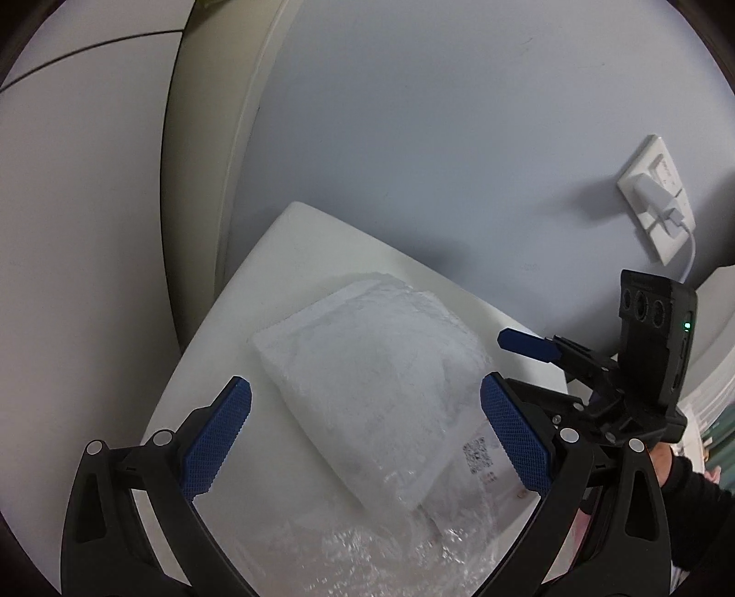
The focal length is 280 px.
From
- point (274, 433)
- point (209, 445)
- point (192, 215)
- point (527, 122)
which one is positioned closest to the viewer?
point (209, 445)

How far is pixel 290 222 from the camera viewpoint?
23.3 centimetres

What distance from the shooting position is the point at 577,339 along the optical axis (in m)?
0.37

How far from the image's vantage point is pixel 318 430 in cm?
12.8

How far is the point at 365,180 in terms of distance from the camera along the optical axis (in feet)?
0.91

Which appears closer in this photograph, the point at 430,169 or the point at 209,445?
the point at 209,445

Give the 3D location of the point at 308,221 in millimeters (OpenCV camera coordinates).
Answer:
(-49, -71, 245)

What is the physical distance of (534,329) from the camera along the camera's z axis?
0.37 meters

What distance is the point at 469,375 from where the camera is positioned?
0.18 metres

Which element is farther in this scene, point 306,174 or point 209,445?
point 306,174

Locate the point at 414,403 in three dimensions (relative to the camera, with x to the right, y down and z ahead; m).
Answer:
(0.028, 0.057, 0.148)

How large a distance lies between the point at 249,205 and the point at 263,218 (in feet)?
0.08

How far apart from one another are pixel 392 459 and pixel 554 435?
0.275 feet

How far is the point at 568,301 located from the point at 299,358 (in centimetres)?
37.1

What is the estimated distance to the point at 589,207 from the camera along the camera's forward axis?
0.24m

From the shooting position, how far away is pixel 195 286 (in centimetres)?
34.9

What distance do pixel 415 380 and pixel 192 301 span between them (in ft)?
1.18
